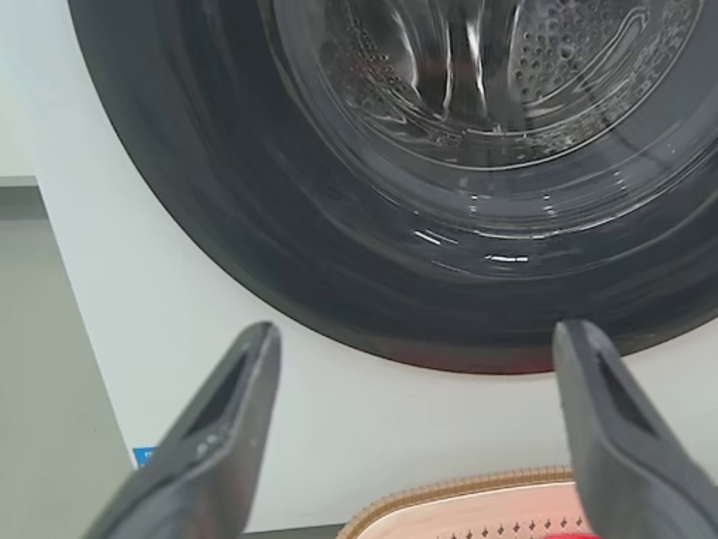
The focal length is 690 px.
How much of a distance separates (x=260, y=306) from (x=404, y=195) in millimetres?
127

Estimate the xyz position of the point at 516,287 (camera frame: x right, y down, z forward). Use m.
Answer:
(0.109, 0.012, 0.464)

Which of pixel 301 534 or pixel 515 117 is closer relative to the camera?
pixel 515 117

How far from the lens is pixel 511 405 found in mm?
544

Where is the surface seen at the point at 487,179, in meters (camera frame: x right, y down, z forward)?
(0.089, -0.061, 0.472)

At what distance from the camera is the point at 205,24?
15.32 inches

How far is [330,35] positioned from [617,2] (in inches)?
7.29

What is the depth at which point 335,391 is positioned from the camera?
0.530 meters

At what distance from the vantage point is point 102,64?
393mm

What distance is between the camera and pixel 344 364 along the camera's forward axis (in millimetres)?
516

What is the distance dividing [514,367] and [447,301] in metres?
0.074

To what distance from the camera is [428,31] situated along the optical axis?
44.9 cm

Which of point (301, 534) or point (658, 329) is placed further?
point (301, 534)

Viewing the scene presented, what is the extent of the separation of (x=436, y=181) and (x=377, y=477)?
0.265 meters

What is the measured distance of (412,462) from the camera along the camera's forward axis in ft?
1.874

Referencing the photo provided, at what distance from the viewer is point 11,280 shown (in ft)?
3.505

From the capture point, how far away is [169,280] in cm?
48.2

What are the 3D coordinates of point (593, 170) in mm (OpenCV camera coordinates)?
(164, -70, 475)

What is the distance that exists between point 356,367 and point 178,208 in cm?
17.7

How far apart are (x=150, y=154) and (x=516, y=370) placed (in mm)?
282
